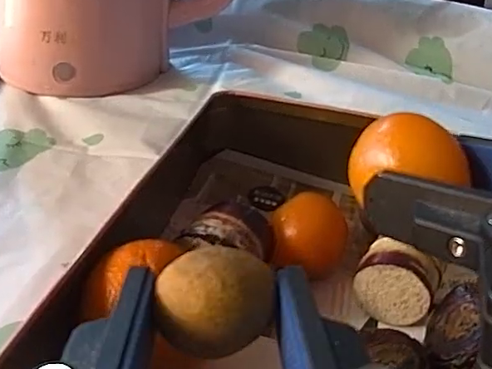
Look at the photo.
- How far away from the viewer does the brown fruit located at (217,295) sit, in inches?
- 4.1 inches
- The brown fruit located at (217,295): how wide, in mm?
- 26 millimeters
